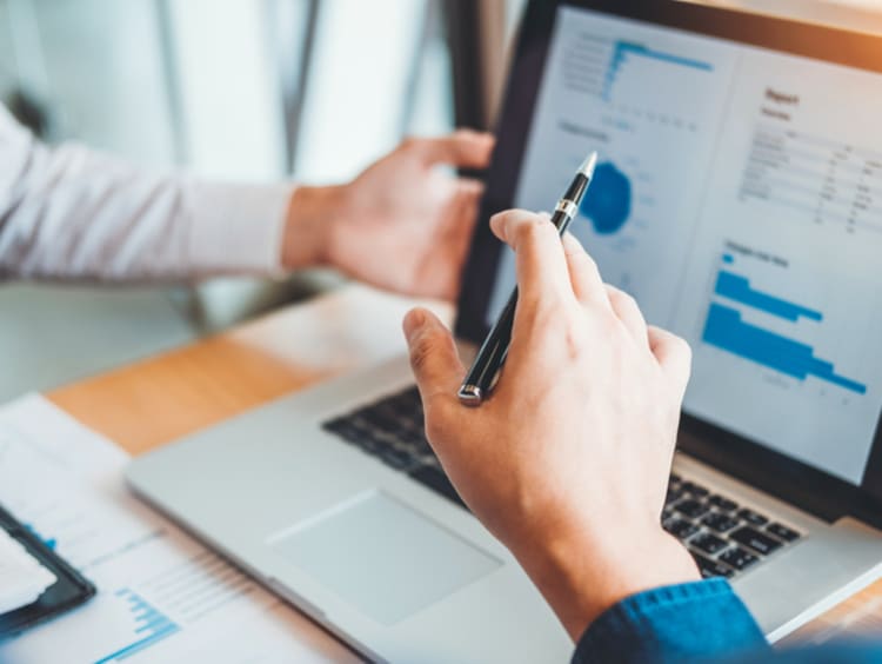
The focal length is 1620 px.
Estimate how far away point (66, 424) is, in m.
0.989
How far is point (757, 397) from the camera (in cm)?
86.9
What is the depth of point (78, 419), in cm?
99.9
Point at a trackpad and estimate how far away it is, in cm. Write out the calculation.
Pixel: (382, 557)
Endpoints: (272, 538), (498, 566)
Size in the image = √((498 - 272)² + (566 - 538)²) = 228 px
Real size ≈ 11.8 cm
Depth = focal length · real size / size in the image = 1620 · 11.8 / 228 = 83.8 cm
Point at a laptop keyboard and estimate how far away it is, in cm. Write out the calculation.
Pixel: (682, 511)
Endpoints: (322, 423), (792, 543)
Size in the image = √((792 - 322)² + (543 - 423)²) = 485 px
Real size ≈ 25.5 cm
Depth = focal length · real size / size in the image = 1620 · 25.5 / 485 = 85.2 cm
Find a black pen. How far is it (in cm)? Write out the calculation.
Pixel: (506, 319)
Endpoints: (466, 404), (595, 152)
Size in the image = √((595 - 466)² + (404 - 152)²) = 283 px
Real size ≈ 13.1 cm
Depth = focal length · real size / size in the image = 1620 · 13.1 / 283 = 75.0 cm
